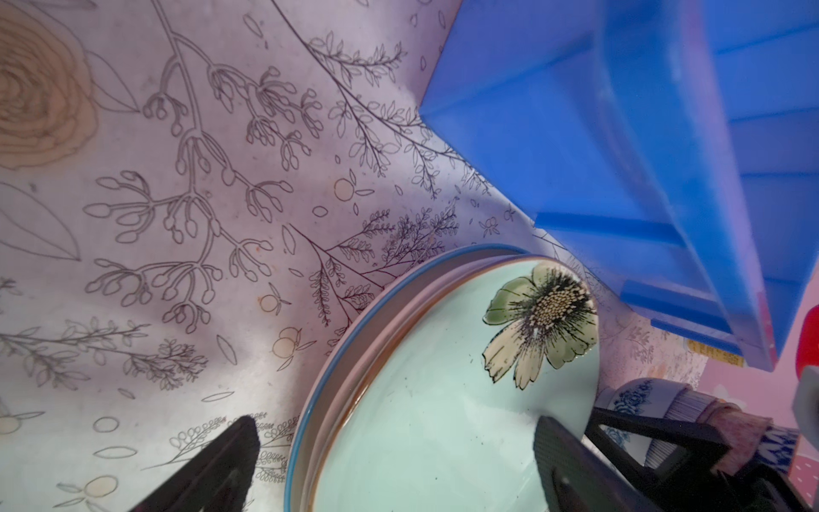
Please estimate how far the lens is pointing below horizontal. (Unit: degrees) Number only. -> 56
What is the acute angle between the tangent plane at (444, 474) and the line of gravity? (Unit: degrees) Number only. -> 89
